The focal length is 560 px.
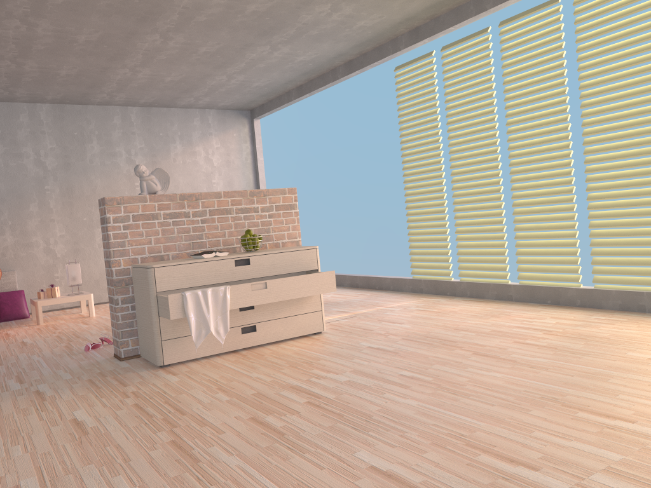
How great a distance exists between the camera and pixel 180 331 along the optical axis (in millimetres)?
3370

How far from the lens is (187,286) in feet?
11.1

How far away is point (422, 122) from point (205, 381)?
3.33 metres

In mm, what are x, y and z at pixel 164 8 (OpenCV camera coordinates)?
(-1201, -1762, 4218)

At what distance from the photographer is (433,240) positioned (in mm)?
5270

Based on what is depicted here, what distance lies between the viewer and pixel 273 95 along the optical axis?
7345mm

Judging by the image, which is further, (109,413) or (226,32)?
(226,32)

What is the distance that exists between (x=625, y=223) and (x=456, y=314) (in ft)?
4.24

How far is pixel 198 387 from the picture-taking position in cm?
283

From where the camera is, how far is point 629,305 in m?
3.75

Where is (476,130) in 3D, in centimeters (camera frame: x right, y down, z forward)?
(127, -95, 473)

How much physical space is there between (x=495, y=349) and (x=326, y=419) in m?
1.25

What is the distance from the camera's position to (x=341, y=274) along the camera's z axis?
6.60 m

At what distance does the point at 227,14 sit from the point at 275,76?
198 cm

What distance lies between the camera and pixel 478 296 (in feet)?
15.9

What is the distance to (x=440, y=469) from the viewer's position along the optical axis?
5.57 feet

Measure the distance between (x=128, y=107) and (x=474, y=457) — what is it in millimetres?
6687

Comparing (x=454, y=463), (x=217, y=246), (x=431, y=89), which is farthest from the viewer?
(x=431, y=89)

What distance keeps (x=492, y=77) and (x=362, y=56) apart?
1744 mm

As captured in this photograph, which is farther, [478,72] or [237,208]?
[478,72]

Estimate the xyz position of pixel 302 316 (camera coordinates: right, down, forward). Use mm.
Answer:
(-157, 494, 3824)

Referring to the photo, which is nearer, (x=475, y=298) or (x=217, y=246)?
(x=217, y=246)

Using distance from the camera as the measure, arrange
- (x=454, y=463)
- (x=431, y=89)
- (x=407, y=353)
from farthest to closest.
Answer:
(x=431, y=89)
(x=407, y=353)
(x=454, y=463)
